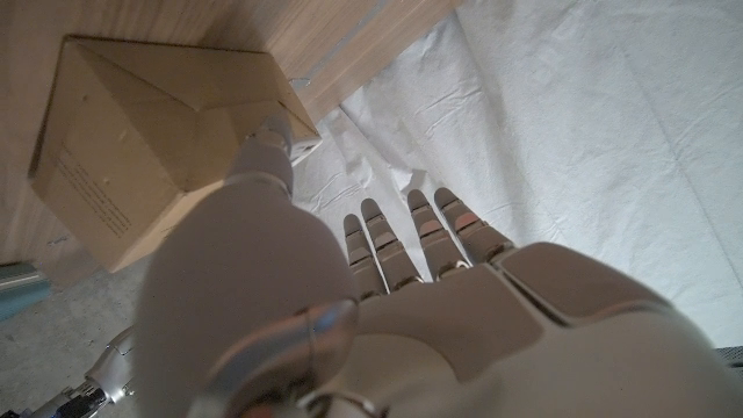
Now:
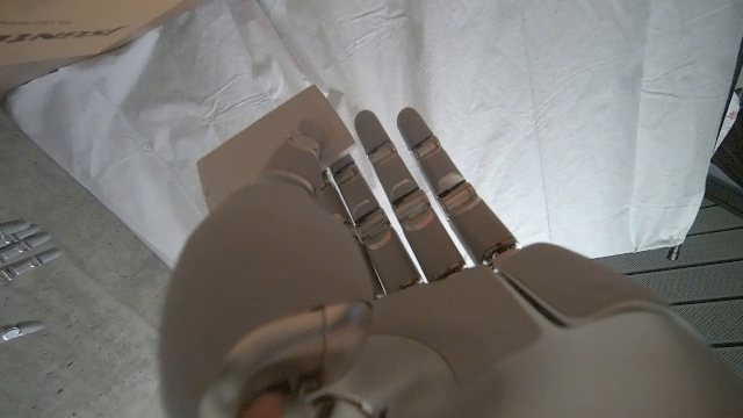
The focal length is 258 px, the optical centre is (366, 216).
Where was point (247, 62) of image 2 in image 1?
[342, 162]
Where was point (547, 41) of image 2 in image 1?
[668, 67]
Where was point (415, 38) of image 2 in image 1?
[494, 108]
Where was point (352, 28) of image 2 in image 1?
[429, 115]
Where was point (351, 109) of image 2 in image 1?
[435, 184]
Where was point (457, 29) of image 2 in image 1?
[542, 87]
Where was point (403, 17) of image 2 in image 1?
[479, 92]
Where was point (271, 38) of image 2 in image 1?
[359, 141]
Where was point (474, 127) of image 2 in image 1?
[584, 177]
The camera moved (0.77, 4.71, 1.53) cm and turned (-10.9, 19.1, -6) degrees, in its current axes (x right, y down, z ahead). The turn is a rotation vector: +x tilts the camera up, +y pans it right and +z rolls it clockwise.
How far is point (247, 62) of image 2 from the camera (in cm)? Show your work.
Match in image 1: (342, 162)
Lens distortion: small, but non-square pixels can throw off triangulation
Depth ≈ 59.9 cm
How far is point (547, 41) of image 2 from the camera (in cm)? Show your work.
Match in image 1: (668, 67)
Lens distortion: small, but non-square pixels can throw off triangulation
Depth ≈ 52.3 cm
